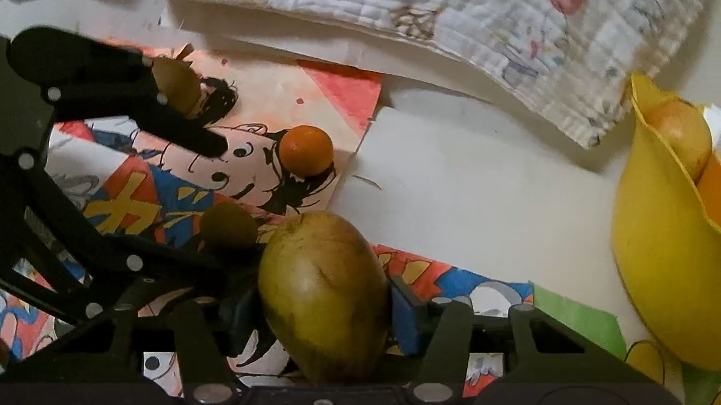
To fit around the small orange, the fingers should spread 3.5 centimetres.
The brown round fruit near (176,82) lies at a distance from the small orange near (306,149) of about 11.9 centimetres.
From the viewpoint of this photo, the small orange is 22.8 centimetres away.
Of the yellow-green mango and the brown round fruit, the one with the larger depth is the brown round fruit.
